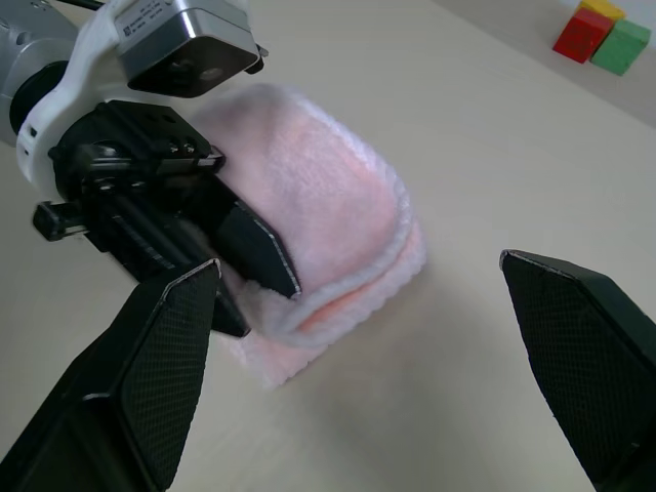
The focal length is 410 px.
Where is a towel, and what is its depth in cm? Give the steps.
Location: (335, 202)
Edge pixels: (294, 90), (332, 342)
Apparent span = √((332 - 294)² + (342 - 90)²) = 255 px
Actual span ≈ 12.6 cm
Depth = focal length · actual span / apparent span = 410 · 12.6 / 255 = 20.3 cm
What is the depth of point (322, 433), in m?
0.19
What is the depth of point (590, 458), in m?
0.07
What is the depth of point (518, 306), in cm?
9.4
